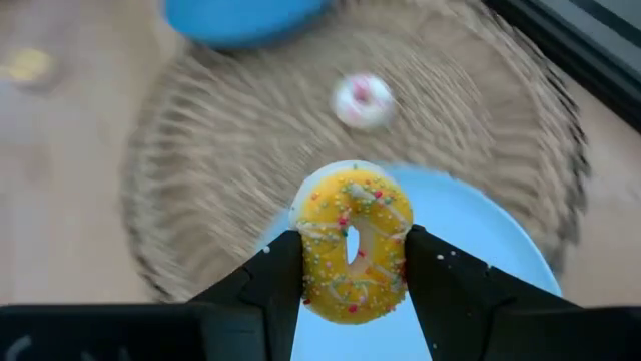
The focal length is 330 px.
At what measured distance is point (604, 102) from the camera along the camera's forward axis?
24.7 cm

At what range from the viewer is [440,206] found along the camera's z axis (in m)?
0.218

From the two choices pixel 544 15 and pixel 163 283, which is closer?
pixel 163 283

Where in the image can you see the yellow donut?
(353,239)

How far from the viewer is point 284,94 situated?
29.4 centimetres

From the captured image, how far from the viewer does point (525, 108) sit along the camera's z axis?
253 millimetres

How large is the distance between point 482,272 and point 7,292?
353 mm

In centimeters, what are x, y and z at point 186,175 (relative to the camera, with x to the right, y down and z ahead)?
(-11.5, -0.6, 27.4)

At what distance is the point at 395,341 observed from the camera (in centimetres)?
19.5

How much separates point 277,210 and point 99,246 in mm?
154

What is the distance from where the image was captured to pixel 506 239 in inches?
7.69

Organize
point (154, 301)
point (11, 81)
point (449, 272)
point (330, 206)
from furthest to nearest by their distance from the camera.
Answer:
point (11, 81) → point (154, 301) → point (330, 206) → point (449, 272)

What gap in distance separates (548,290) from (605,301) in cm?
4.8

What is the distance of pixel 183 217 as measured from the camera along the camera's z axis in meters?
0.259

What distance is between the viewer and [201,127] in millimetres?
294

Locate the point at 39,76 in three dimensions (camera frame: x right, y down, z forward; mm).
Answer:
(-324, -121, 369)

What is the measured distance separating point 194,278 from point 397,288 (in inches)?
7.31

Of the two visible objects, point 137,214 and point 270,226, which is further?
point 137,214

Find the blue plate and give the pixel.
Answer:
(471, 250)
